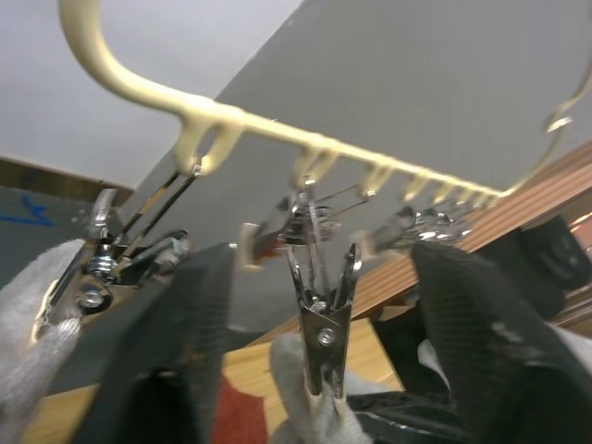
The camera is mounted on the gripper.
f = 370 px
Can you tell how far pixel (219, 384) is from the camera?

about 76 mm

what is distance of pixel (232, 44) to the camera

about 898 mm

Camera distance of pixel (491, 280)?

about 76 mm

